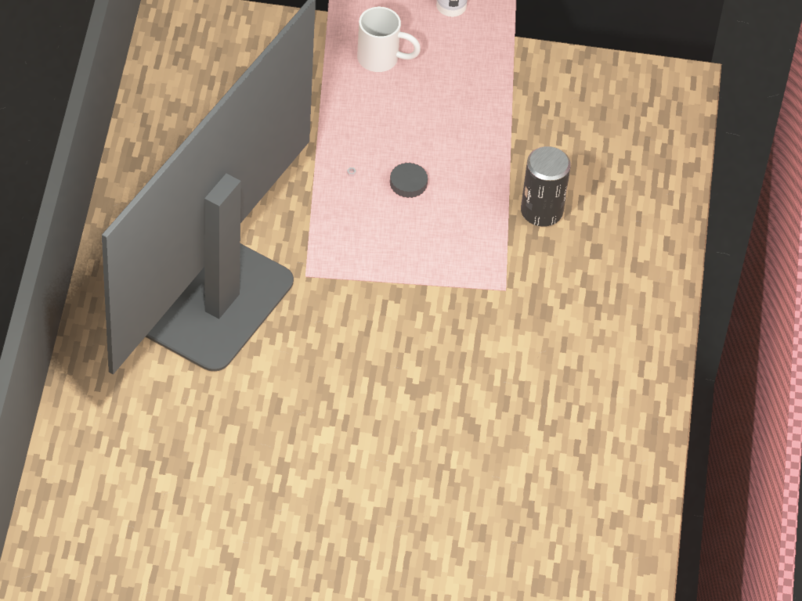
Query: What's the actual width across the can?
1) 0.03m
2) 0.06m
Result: 2
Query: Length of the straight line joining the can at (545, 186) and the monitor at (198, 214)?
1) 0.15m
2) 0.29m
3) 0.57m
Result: 3
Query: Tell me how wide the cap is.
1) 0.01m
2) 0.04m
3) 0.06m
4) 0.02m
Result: 3
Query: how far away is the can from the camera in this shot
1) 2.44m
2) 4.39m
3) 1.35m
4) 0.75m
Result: 2
